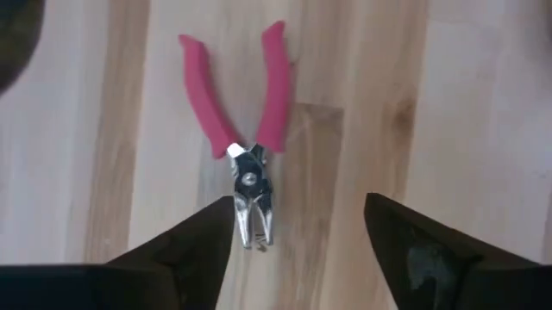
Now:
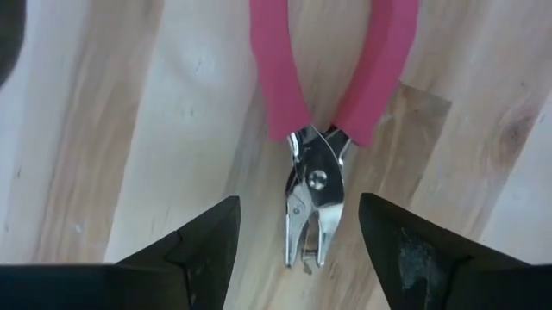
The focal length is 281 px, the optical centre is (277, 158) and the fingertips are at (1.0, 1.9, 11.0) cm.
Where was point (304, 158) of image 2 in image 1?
[236, 165]
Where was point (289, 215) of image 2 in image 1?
[238, 210]
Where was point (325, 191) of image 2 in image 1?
[257, 187]
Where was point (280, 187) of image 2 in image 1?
[232, 191]
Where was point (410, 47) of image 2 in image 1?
[298, 79]
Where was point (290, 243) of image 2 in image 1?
[243, 230]
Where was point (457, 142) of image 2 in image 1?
[358, 135]
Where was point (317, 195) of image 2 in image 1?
[250, 187]
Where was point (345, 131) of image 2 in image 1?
[260, 144]
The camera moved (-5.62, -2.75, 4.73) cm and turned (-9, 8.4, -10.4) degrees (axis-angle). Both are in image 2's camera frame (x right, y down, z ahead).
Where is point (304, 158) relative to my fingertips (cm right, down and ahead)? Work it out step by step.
In image 1: (236, 165)
Lens distortion: small
Corrected for the turn = (236, 165) rotated by (9, -8.4, 10.4) degrees = (196, 109)
Shift in x = 196 - 304 = -108 px
Pixels from centre = 196 - 277 = -81 px
Depth = (focal length * move right - pixels from centre * move ahead) / shift = (281 * (-5.62) - (-81) * 4.73) / (-108) = (-1579.22 - (-383.13)) / (-108) = -1196.09 / (-108) = 11.1 cm
Right of the camera = (x - centre x) * depth / focal length = (304 - 277) * 11.1 / 281 = 1.1 cm
Down from the camera = (y - centre y) * depth / focal length = (158 - 158) * 11.1 / 281 = 0.0 cm
From the fingertips = (right, down, depth) - fingertips = (1.1, 0.0, 11.1) - (1.0, 1.9, 11.0) = (0.1, -1.9, 0.1) cm
Between the fingers? maybe
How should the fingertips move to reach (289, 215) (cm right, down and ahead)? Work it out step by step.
In image 1: (238, 210)
Lens distortion: small
Corrected for the turn = (238, 210) rotated by (9, -8.4, 10.4) degrees = (191, 155)
Shift in x = 191 - 289 = -98 px
Pixels from centre = 191 - 277 = -86 px
Depth = (focal length * move right - pixels from centre * move ahead) / shift = (281 * (-5.62) - (-86) * 4.73) / (-98) = (-1579.22 - (-406.78)) / (-98) = -1172.44 / (-98) = 12.0 cm
Right of the camera = (x - centre x) * depth / focal length = (289 - 277) * 12.0 / 281 = 0.5 cm
Down from the camera = (y - centre y) * depth / focal length = (215 - 158) * 12.0 / 281 = 2.4 cm
From the fingertips = (right, down, depth) - fingertips = (0.5, 2.4, 12.0) - (1.0, 1.9, 11.0) = (-0.5, 0.5, 1.0) cm
Between the fingers? maybe
